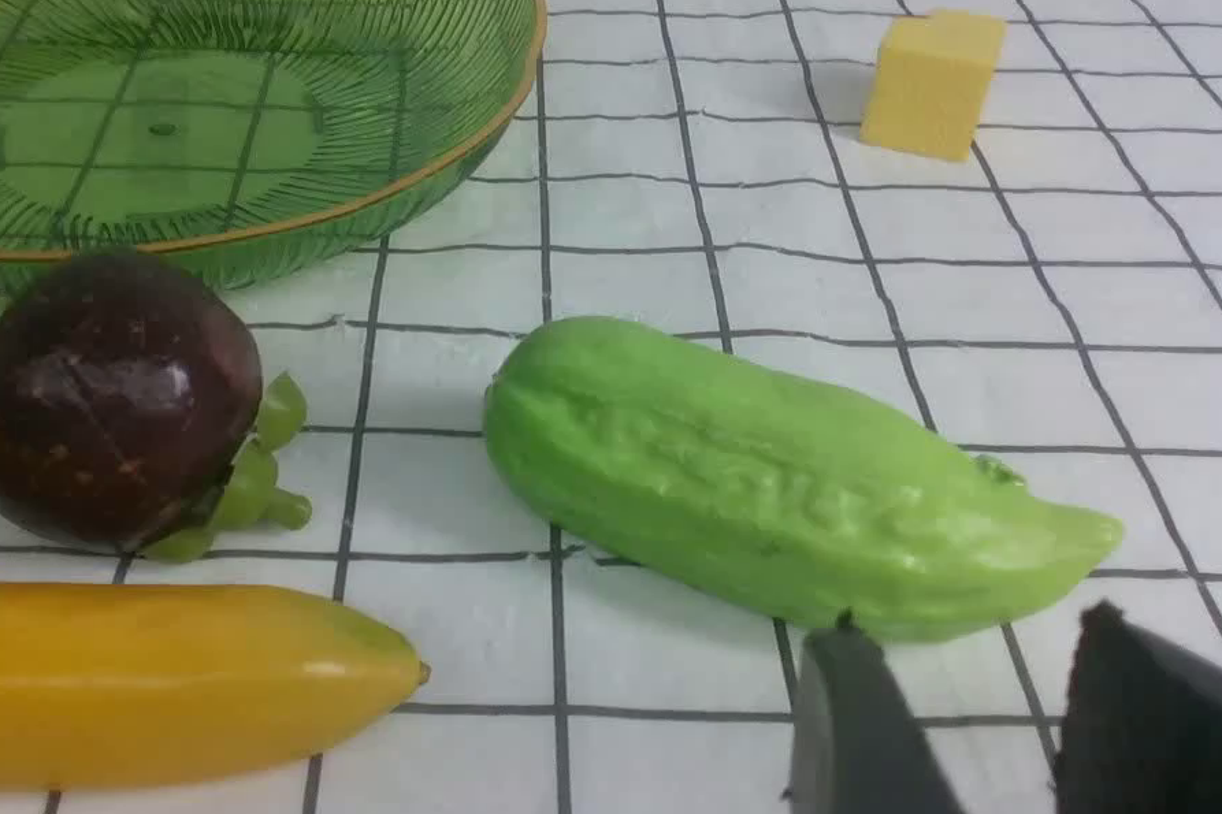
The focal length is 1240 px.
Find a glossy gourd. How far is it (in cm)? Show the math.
Pixel: (767, 479)
Endpoints: (488, 390), (1069, 593)
Apparent span = sqrt((1069 - 488)^2 + (593 - 390)^2) = 615 px
Real span ≈ 12.3 cm
Depth = focal length * real span / apparent span = 1240 * 12.3 / 615 = 24.8 cm
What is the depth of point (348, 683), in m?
0.230
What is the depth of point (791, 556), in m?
0.243
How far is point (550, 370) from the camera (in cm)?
26.2
